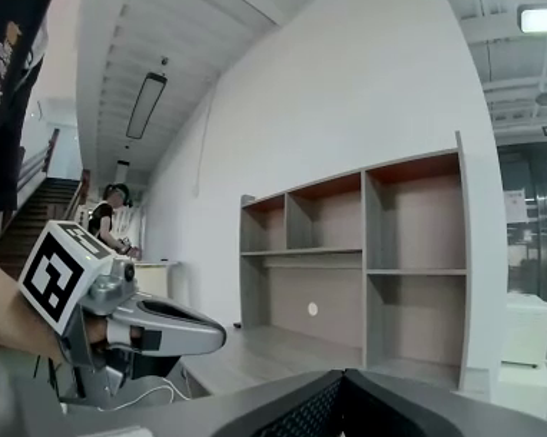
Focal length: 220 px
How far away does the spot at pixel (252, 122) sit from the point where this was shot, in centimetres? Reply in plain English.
The distance between the lens and the spot at pixel (252, 122) is 136.2 centimetres.

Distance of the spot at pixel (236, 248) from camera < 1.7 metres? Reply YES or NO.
YES

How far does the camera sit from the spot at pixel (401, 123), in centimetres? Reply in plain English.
The estimated depth of the spot at pixel (401, 123) from the camera is 61.0 centimetres.

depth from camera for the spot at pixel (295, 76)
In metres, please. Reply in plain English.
The camera is separated from the spot at pixel (295, 76) by 1.122 metres.

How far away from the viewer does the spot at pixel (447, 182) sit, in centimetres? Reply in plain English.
The camera is separated from the spot at pixel (447, 182) by 46.6 centimetres.

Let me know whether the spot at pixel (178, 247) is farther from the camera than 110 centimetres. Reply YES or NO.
YES

